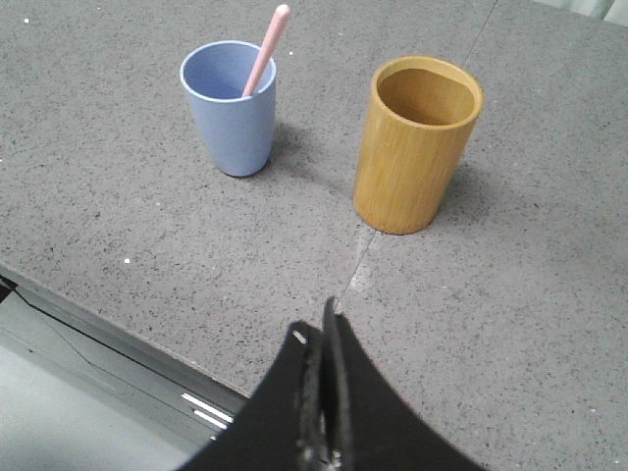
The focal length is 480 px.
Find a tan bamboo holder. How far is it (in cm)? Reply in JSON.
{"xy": [426, 102], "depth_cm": 39.9}
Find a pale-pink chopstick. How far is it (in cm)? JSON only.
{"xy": [278, 17], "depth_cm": 28.5}
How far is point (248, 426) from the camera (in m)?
0.072
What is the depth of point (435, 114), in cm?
40.4
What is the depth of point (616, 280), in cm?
41.5
